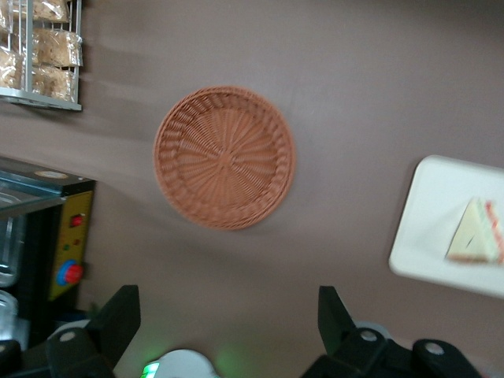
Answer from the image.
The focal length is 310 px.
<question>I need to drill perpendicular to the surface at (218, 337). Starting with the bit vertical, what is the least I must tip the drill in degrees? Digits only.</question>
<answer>0</answer>
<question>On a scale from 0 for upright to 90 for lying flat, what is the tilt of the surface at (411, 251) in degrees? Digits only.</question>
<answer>90</answer>
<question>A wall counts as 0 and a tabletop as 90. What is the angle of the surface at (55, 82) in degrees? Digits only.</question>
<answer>66</answer>
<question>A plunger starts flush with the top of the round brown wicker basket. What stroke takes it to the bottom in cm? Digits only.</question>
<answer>4</answer>
